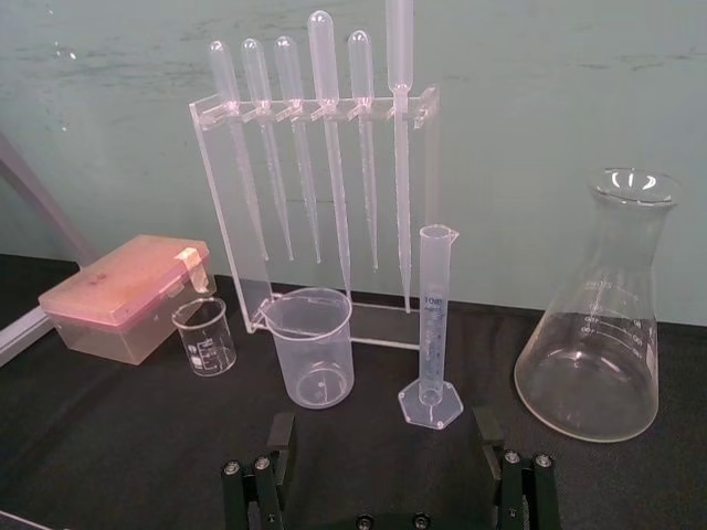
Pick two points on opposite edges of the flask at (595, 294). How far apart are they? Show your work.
Physical size ~ 16.3 cm
Edge pixels: (581, 440), (608, 168)
Size in the image = sqrt((608 - 581)**2 + (440 - 168)**2) = 273 px
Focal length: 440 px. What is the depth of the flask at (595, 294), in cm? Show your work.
Depth = focal length * physical size / size in the image = 440 * 16.3 / 273 = 26.3 cm
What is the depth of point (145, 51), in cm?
62.8
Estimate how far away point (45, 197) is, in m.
0.383
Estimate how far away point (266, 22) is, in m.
0.559
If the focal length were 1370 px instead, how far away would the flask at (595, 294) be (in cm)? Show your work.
Depth = focal length * physical size / size in the image = 1370 * 16.3 / 273 = 81.8 cm
